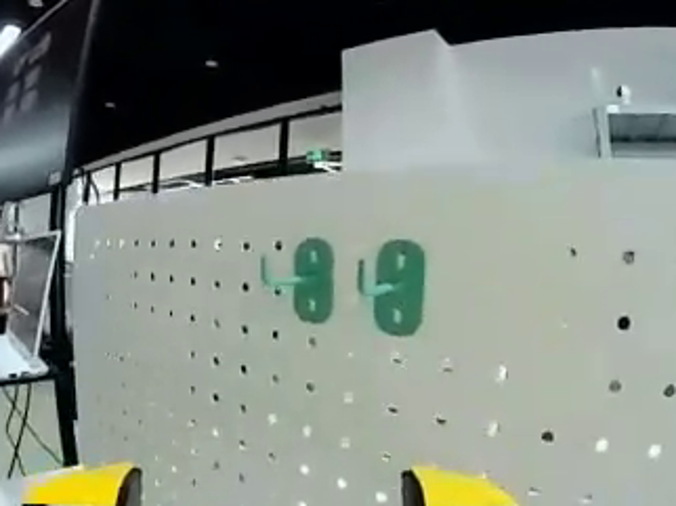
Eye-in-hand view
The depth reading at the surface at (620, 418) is 14.9 cm.
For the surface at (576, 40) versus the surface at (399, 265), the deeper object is the surface at (576, 40).
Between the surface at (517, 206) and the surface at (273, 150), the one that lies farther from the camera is the surface at (273, 150).
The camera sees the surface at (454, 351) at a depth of 19.4 cm.
